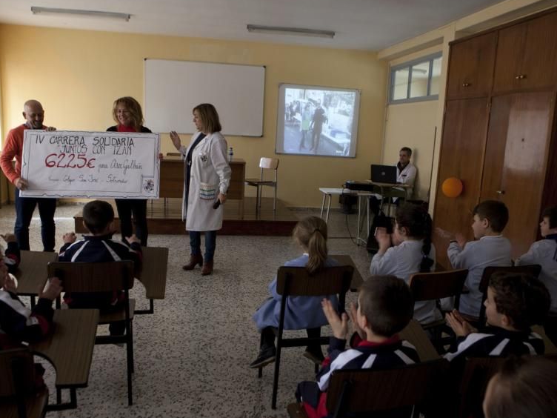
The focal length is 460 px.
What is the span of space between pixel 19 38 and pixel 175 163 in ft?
12.4

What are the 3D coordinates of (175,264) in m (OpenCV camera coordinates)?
(-1.00, 0.55, 4.50)

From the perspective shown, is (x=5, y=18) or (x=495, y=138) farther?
(x=5, y=18)

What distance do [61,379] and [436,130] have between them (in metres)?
5.89

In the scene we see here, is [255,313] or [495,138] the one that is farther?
[495,138]

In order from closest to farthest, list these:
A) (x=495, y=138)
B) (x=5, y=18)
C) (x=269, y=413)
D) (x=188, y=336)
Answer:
(x=269, y=413)
(x=188, y=336)
(x=495, y=138)
(x=5, y=18)

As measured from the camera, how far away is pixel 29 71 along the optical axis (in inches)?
295

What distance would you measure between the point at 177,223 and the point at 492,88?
3842 millimetres

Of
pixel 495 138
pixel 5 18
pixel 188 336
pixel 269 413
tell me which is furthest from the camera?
pixel 5 18

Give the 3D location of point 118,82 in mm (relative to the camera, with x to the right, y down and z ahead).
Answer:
(-2642, -2086, 7684)

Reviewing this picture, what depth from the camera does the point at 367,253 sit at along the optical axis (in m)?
5.36

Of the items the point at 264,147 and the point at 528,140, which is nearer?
the point at 528,140

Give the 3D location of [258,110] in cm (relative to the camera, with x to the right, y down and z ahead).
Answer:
(-34, -171, 801)

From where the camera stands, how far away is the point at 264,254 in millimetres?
5102

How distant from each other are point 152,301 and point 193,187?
1.66m

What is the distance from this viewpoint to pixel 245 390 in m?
2.37

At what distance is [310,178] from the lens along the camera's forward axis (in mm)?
8346

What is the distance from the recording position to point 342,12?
18.1 ft

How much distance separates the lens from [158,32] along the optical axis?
294 inches

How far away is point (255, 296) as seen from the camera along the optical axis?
3799 mm

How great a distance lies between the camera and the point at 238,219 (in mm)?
5986

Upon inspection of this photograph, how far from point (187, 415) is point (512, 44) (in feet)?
11.9

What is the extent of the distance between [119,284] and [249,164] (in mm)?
6241
